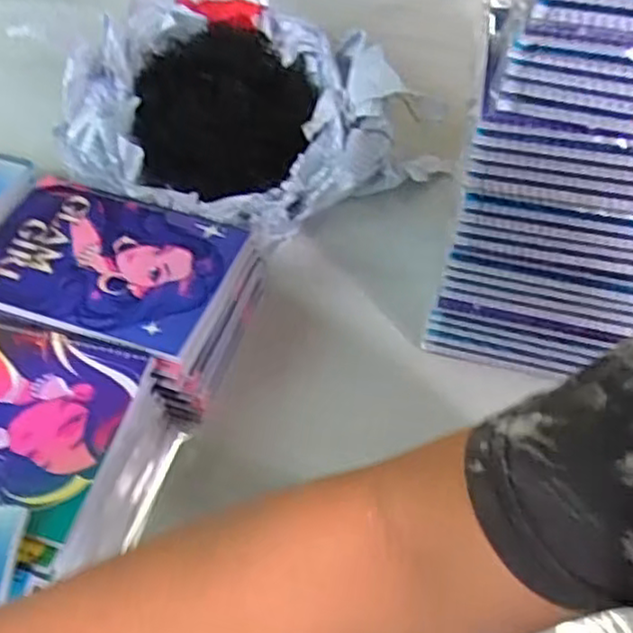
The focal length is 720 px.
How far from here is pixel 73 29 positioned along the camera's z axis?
30.04 inches

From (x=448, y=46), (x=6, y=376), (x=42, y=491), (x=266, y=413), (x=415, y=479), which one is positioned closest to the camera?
(x=415, y=479)

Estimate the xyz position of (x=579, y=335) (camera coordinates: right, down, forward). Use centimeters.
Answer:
(20.2, 1.5, 57.2)

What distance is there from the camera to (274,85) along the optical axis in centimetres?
70.6

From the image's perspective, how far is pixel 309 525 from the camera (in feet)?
0.907

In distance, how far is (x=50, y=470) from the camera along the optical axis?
17.61 inches

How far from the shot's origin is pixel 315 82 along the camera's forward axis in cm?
72.0

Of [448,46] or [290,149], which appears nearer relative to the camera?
[290,149]

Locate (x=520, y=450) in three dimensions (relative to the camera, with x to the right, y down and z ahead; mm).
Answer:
(68, 45, 246)

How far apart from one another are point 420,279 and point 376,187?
110 millimetres

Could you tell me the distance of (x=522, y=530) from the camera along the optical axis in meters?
0.238

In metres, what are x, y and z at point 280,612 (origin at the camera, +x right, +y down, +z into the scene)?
(-0.014, 0.113, 0.273)

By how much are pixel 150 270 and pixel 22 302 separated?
10.0 cm

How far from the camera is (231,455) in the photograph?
550mm

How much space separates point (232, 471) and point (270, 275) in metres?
0.196

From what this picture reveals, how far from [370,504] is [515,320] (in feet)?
1.109

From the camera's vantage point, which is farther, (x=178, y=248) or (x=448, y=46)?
(x=448, y=46)

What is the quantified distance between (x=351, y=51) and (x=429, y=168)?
0.139m

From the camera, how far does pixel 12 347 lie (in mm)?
508

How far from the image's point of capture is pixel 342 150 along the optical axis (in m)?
0.663

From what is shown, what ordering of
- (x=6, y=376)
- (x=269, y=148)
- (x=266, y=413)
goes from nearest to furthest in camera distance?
(x=6, y=376)
(x=266, y=413)
(x=269, y=148)

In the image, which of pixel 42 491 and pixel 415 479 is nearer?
pixel 415 479

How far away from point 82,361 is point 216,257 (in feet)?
0.452
